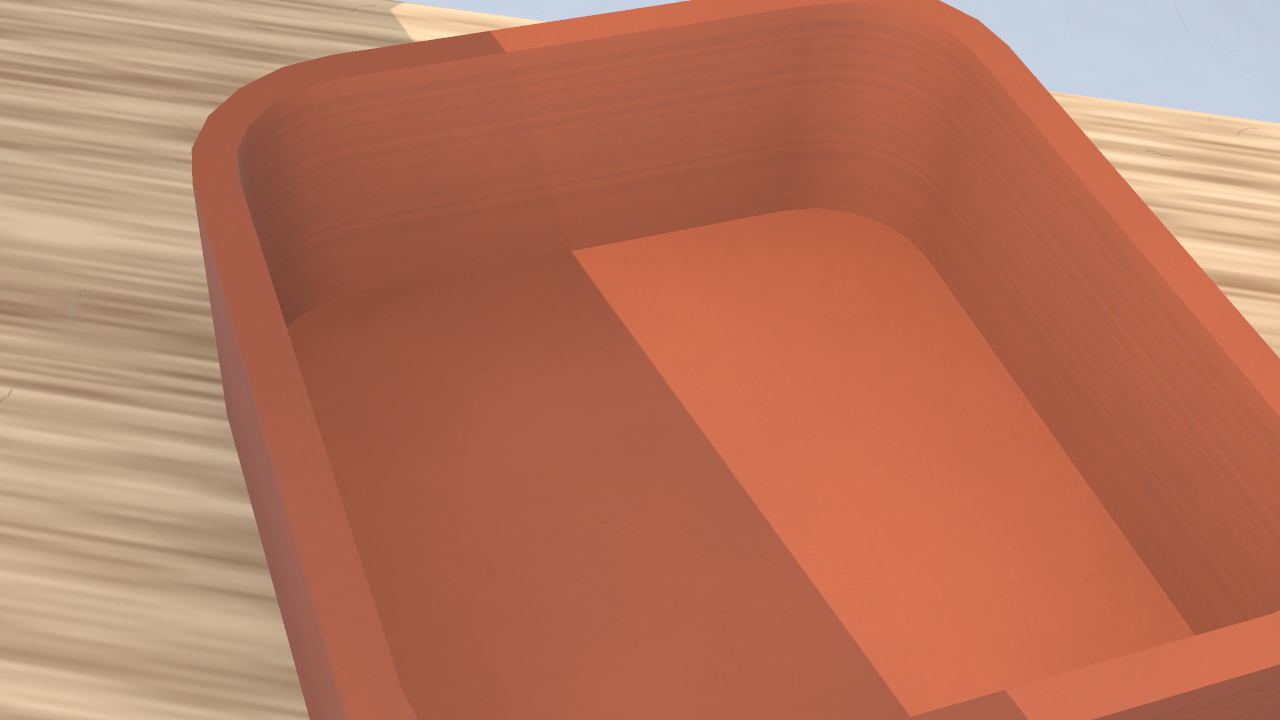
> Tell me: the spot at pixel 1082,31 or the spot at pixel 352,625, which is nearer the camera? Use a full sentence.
Comparing the spot at pixel 1082,31 and the spot at pixel 352,625, the smaller distance from the camera belongs to the spot at pixel 352,625.
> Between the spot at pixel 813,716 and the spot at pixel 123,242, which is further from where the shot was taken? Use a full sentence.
Comparing how far the spot at pixel 123,242 and the spot at pixel 813,716 are from the camera, the farther is the spot at pixel 123,242.
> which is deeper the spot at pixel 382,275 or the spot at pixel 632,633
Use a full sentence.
In this photo, of the spot at pixel 382,275 and the spot at pixel 632,633, the more distant one is the spot at pixel 382,275.
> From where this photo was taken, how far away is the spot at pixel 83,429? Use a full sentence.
The depth of the spot at pixel 83,429 is 269 millimetres.
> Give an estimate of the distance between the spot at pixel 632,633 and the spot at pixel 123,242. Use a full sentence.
Measured point to point, the spot at pixel 632,633 and the spot at pixel 123,242 are 118 millimetres apart.
